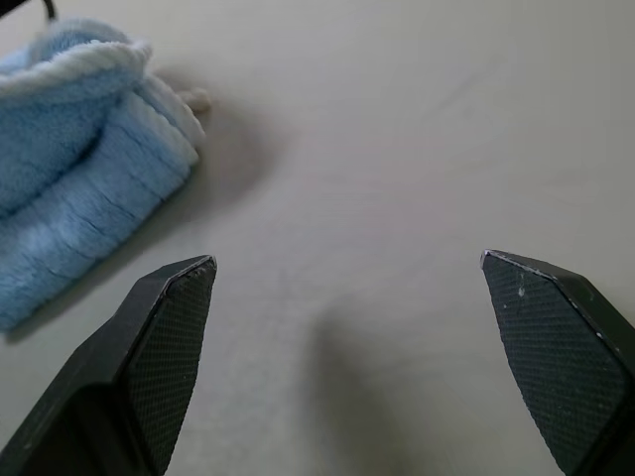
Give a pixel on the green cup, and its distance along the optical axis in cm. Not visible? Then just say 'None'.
None

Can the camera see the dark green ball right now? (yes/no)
no

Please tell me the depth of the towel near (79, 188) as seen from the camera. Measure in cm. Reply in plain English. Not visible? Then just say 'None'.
The camera is 15.5 cm from the towel near (79, 188).

